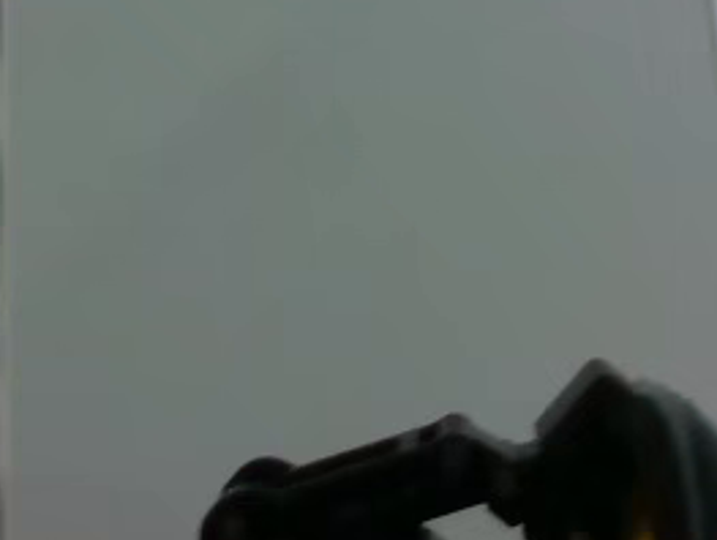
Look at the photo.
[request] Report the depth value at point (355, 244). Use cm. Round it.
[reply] around 80 cm
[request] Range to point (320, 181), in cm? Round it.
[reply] around 80 cm
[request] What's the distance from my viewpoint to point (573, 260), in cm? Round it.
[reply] around 84 cm
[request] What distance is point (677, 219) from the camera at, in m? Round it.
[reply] around 0.87 m
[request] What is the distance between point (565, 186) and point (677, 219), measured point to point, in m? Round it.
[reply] around 0.07 m
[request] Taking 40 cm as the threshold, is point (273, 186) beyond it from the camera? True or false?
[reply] true
